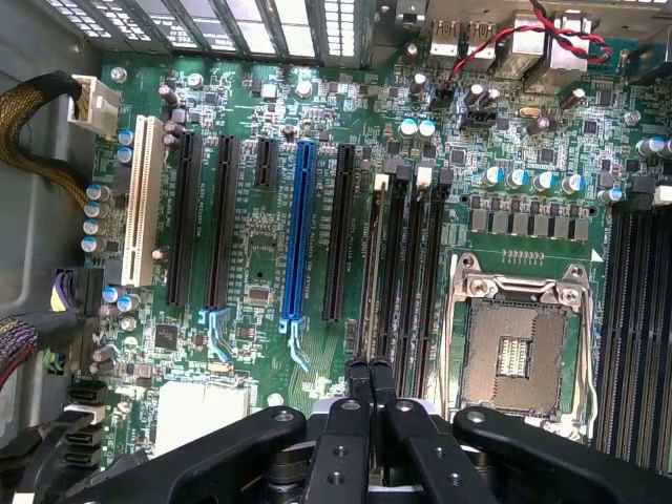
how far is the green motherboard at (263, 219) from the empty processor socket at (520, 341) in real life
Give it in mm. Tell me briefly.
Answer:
Approximately 149 mm.
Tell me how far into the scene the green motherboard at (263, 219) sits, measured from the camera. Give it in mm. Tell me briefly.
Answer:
Looks like 220 mm.
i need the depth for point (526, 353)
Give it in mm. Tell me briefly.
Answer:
Roughly 213 mm from the viewpoint.
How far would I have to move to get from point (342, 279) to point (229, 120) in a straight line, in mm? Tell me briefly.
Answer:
~104 mm
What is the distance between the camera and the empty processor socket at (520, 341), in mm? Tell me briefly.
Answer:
Looks like 213 mm.
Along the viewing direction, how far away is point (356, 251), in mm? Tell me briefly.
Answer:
About 217 mm from the camera.
